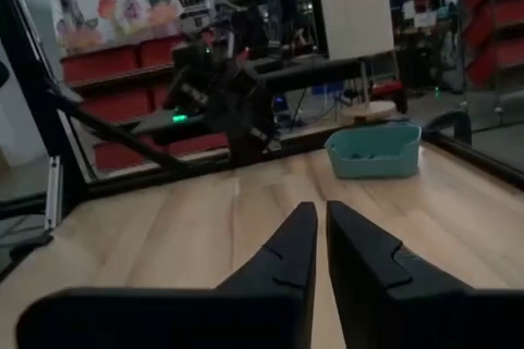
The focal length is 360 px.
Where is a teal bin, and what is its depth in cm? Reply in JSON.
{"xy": [373, 162], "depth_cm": 56.7}
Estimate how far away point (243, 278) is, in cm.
6.2
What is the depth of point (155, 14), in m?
2.364
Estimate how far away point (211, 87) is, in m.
0.533
